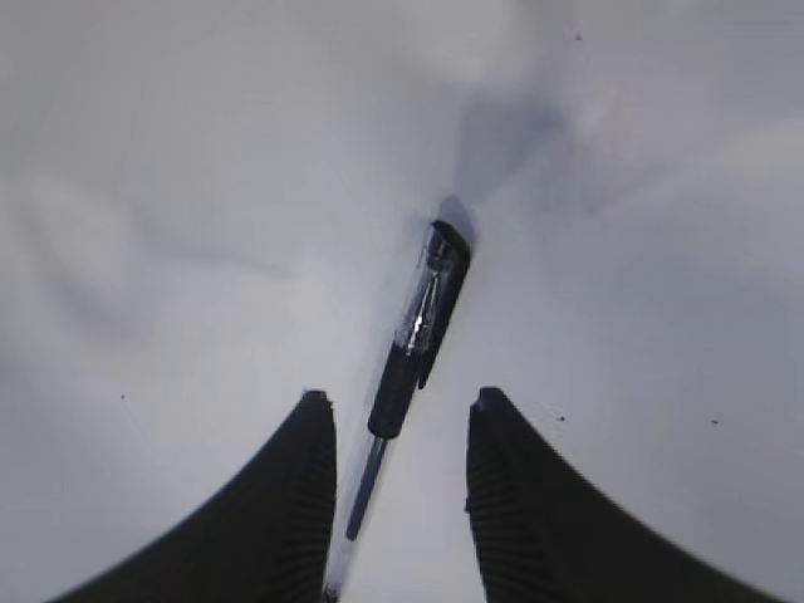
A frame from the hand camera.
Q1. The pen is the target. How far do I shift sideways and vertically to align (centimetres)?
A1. 1.3 cm right, 1.1 cm up

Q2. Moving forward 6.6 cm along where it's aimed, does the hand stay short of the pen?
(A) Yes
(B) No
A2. B

